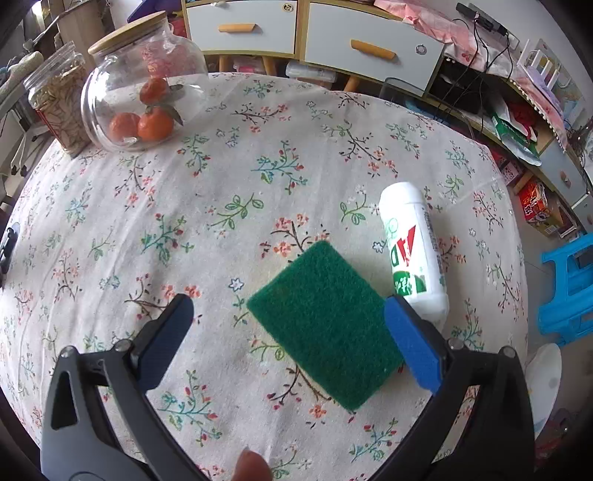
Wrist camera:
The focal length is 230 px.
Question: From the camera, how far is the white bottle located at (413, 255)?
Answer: approximately 12.5 cm

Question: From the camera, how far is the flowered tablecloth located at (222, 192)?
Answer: approximately 17.3 cm

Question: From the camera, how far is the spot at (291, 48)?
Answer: approximately 50.7 cm

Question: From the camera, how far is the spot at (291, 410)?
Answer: approximately 11.1 cm

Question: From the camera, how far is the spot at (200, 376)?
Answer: approximately 11.7 cm

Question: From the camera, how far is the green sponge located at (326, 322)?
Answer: approximately 11.0 cm

